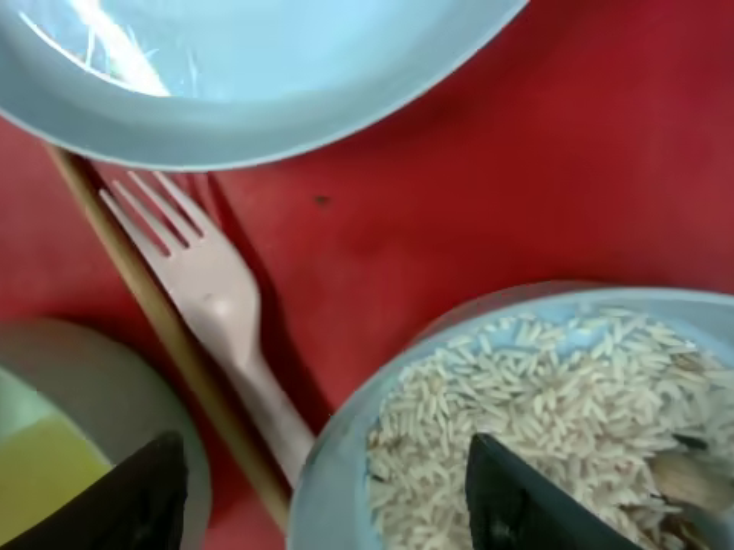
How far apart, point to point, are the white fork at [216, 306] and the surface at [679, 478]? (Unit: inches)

The surface at [679, 478] lies at a distance from the white fork at [216, 306] of about 4.9 in.

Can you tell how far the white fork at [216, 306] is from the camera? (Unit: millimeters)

The range from the camera to the white fork at [216, 306] is 135 mm.

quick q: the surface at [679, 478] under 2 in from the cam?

No

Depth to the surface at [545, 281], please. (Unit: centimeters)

The estimated depth of the surface at [545, 281] from the camera is 12.6 cm.

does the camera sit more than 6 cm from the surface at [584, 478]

Yes

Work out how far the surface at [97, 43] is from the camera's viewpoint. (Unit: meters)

Measured from the camera, the surface at [97, 43] is 0.121 m away.

